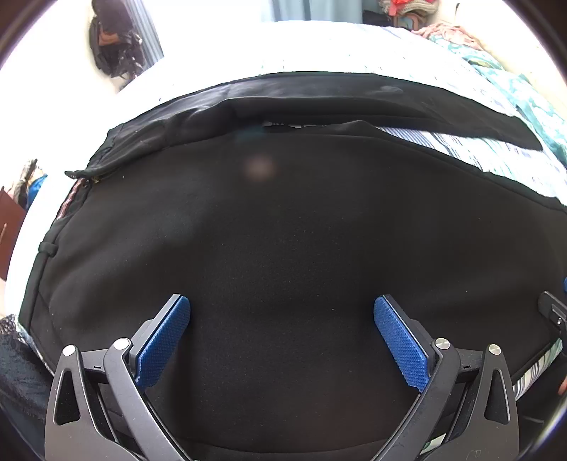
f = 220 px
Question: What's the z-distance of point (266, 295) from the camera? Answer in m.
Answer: Roughly 0.100m from the viewpoint.

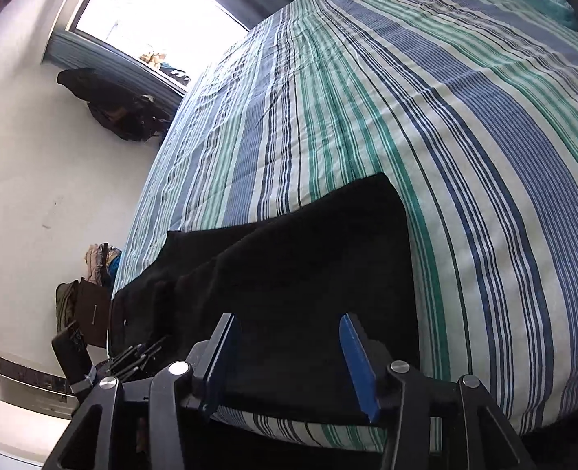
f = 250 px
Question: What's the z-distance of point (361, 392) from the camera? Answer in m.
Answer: Roughly 0.071m from the viewpoint.

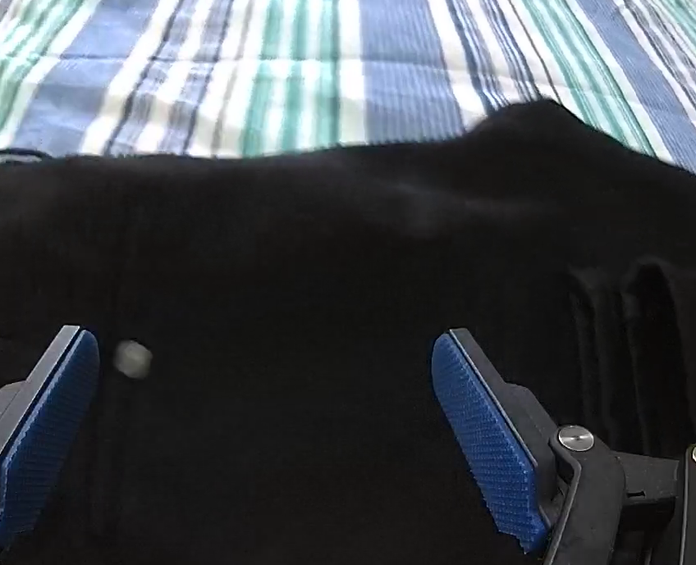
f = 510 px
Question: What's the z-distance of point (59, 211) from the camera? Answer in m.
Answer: Roughly 0.160m from the viewpoint.

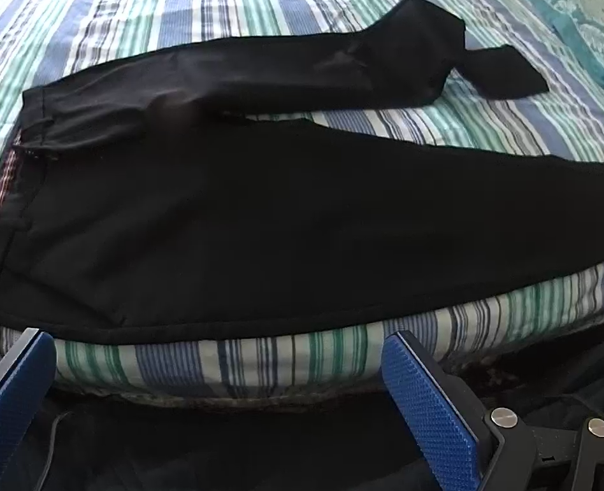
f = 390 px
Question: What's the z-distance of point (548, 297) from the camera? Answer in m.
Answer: Roughly 0.364m from the viewpoint.

